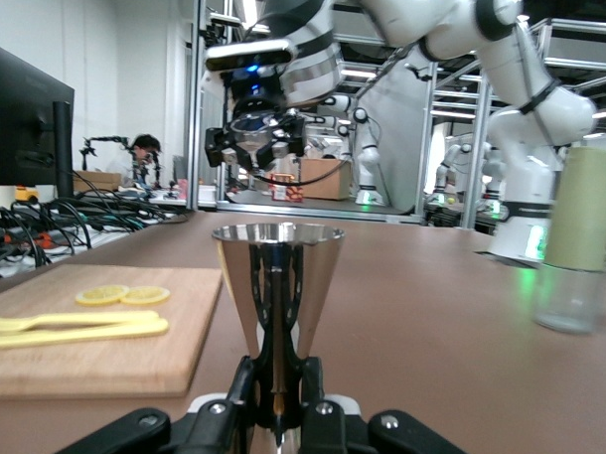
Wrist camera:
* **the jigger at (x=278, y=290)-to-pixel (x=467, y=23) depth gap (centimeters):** 47
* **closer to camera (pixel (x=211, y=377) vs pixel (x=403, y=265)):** pixel (x=211, y=377)
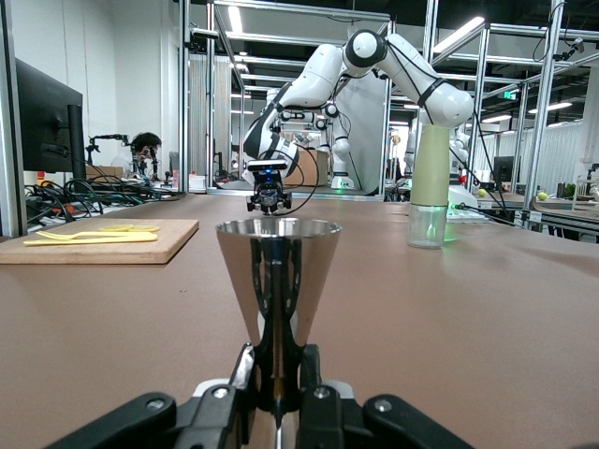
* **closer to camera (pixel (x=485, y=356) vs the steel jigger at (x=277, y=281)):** steel jigger at (x=277, y=281)
